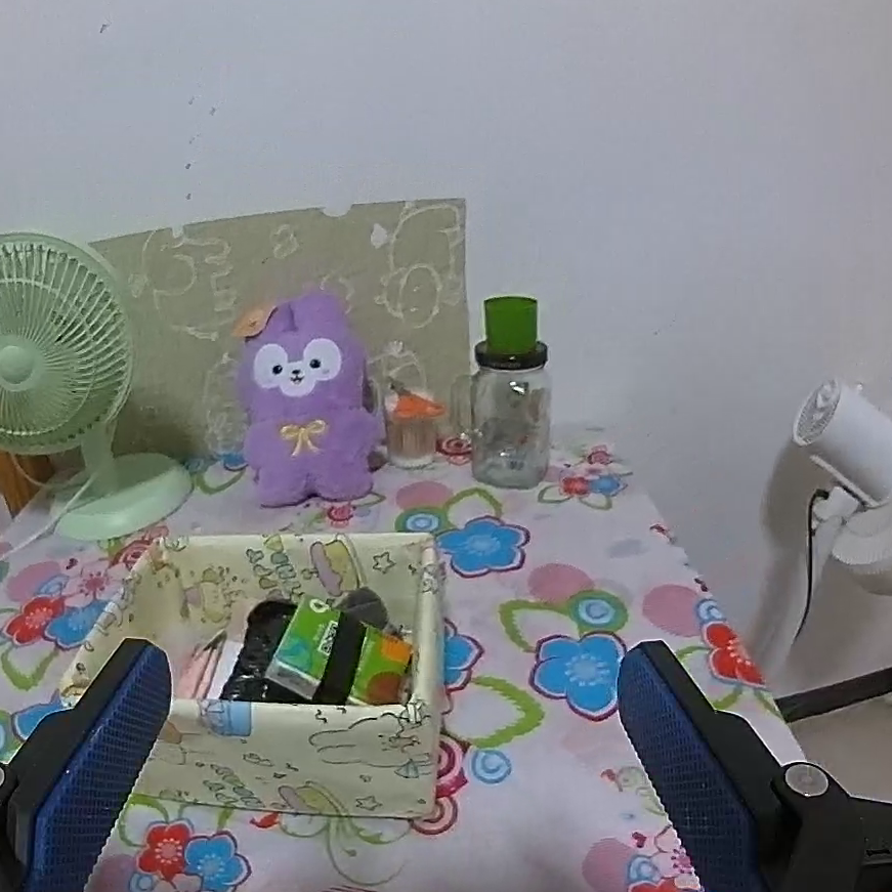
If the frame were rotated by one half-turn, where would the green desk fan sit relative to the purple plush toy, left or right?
right
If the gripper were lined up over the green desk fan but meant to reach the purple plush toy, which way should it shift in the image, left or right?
right
